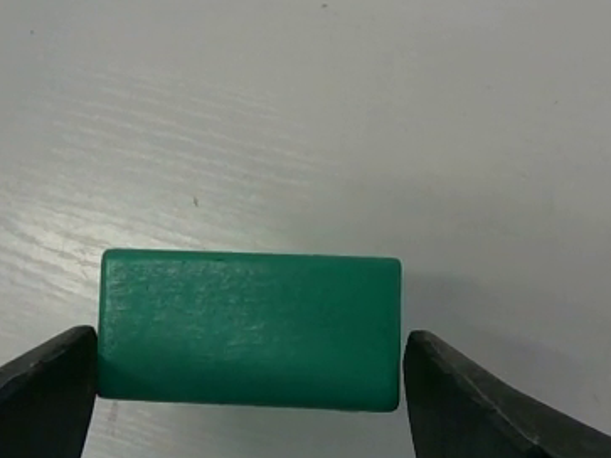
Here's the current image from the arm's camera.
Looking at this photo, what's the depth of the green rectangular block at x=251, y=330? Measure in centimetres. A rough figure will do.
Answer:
13 cm
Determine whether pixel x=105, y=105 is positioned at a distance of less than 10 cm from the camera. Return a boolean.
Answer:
false
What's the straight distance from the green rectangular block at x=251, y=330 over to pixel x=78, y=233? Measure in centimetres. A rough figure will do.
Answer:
10 cm
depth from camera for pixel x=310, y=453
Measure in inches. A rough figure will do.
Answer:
8 in
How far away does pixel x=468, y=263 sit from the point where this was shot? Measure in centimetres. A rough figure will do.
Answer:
20 cm
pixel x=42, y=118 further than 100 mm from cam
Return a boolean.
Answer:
true
